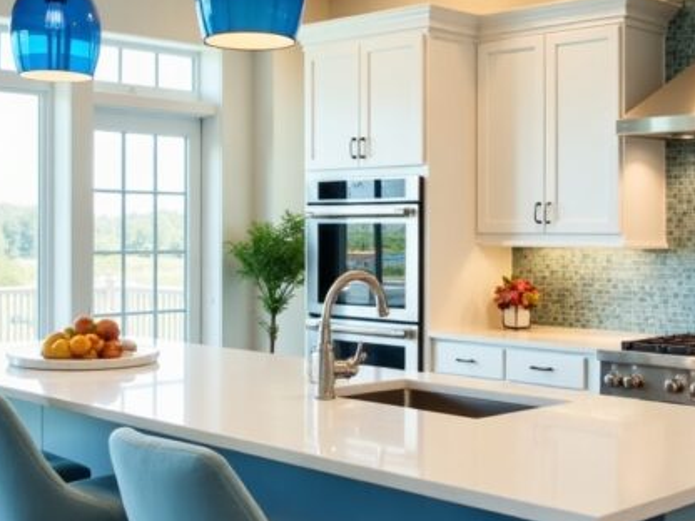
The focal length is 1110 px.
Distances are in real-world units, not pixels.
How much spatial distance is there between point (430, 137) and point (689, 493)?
3.42 meters

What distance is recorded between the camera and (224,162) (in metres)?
6.31

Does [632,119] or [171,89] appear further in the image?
[171,89]

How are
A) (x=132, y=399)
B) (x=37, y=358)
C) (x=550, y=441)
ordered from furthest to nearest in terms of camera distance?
1. (x=37, y=358)
2. (x=132, y=399)
3. (x=550, y=441)

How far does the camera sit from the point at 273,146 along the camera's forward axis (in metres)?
6.38

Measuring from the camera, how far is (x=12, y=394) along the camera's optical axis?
312 centimetres

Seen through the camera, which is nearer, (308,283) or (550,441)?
(550,441)

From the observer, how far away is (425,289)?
5.15m

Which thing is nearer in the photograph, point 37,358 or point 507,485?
point 507,485

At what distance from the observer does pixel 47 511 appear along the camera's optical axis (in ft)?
8.24

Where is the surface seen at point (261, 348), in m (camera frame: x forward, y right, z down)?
(6.53, -0.50, 0.51)

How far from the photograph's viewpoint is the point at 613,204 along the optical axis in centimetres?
484

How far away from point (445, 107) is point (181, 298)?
205 centimetres

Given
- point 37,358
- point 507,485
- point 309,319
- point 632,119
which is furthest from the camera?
point 309,319

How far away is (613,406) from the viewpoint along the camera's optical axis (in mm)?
2764

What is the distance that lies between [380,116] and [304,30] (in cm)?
75

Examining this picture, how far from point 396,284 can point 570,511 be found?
3.58 meters

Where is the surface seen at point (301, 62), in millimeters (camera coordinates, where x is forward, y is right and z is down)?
(6464, -267, -1153)

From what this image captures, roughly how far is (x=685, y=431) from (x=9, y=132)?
13.7 ft

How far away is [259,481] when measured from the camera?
113 inches

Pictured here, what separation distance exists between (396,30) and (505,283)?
4.33ft

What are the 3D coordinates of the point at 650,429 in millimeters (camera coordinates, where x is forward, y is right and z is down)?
(2442, 664, 371)

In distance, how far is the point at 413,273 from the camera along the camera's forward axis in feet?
17.0
